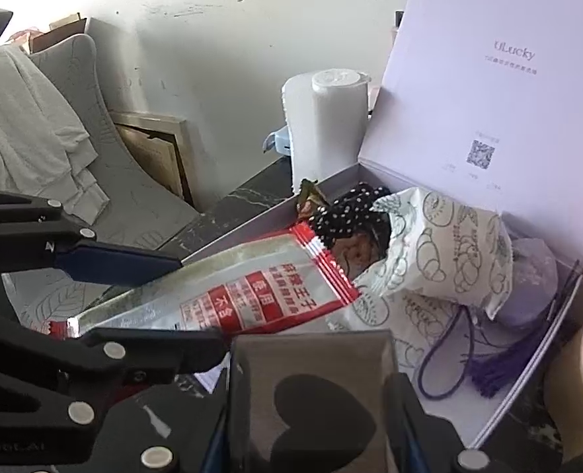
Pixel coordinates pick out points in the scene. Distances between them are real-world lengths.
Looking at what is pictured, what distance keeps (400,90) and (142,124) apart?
85.3 centimetres

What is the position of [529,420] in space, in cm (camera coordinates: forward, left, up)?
(21.7, -15.9, -12.0)

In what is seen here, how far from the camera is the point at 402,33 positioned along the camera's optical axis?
32.8 cm

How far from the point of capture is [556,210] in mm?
248

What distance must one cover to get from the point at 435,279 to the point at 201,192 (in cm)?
87.8

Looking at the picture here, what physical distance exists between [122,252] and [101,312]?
0.03 metres

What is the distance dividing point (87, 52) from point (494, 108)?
91.9cm

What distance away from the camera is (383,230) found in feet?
1.03

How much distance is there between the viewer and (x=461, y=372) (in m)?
0.25

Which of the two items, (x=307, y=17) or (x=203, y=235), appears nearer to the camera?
(x=203, y=235)

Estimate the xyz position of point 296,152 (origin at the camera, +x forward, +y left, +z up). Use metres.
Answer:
(0.400, -0.004, 0.084)

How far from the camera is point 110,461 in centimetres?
22.7

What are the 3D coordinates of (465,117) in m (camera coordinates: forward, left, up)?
(0.295, -0.137, 0.098)

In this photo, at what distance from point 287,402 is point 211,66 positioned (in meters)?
0.79

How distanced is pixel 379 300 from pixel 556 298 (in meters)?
0.14

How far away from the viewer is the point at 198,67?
30.97 inches

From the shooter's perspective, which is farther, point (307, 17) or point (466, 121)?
point (307, 17)

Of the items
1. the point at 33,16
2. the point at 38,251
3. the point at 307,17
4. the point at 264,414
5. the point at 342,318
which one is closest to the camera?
the point at 264,414

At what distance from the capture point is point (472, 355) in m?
0.25

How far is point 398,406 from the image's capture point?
90mm

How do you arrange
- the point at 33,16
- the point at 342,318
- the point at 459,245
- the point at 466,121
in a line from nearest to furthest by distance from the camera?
the point at 459,245 → the point at 342,318 → the point at 466,121 → the point at 33,16

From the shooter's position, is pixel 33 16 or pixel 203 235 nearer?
pixel 203 235

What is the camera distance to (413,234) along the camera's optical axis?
0.24m
